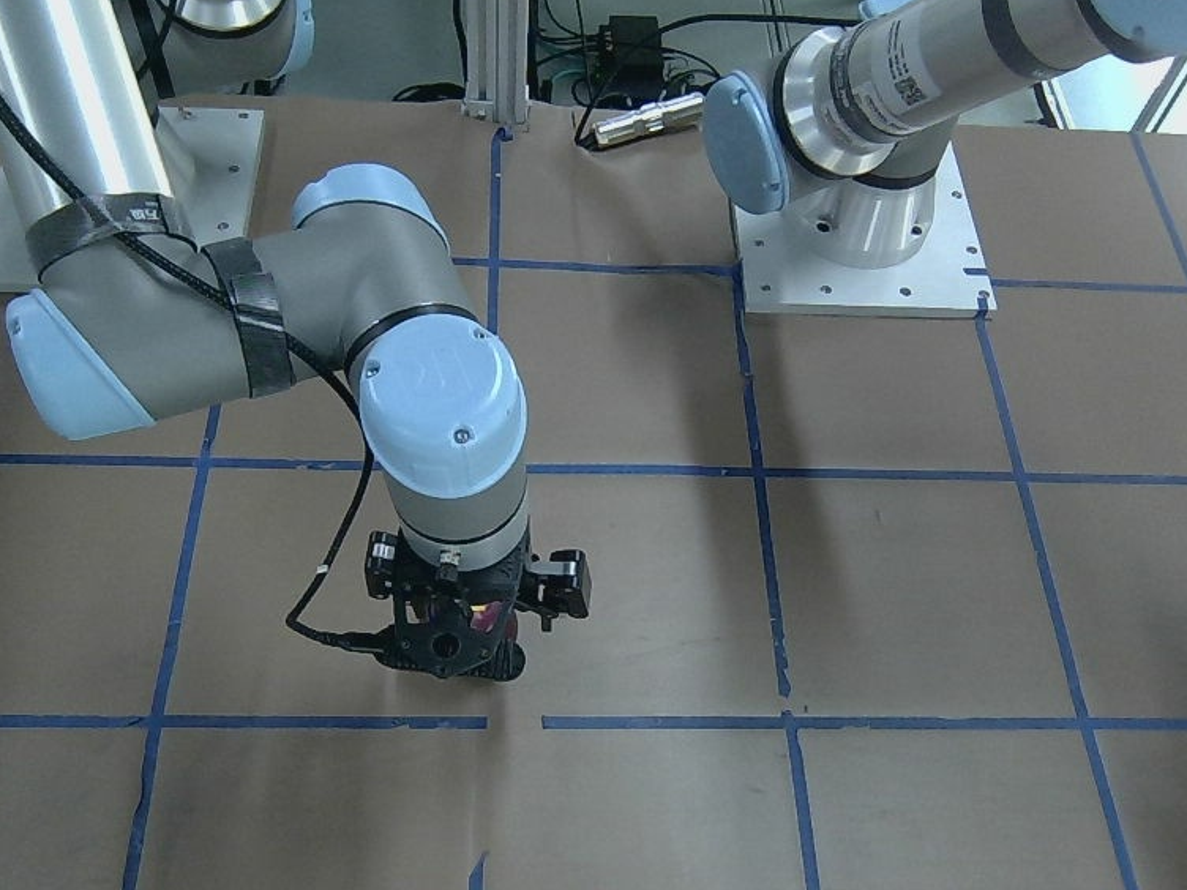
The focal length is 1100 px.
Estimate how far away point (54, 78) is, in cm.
52.3
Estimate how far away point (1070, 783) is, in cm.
85.5
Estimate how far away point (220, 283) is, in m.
0.538
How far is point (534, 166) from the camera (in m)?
1.160
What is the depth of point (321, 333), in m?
0.556
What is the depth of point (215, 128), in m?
1.149
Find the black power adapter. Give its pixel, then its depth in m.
(625, 54), 2.286 m
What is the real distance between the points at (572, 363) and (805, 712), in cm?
39.4
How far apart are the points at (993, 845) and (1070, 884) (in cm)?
5.9
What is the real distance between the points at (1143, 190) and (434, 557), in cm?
99.4
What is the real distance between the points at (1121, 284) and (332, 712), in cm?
88.2
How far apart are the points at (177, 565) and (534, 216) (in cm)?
50.6
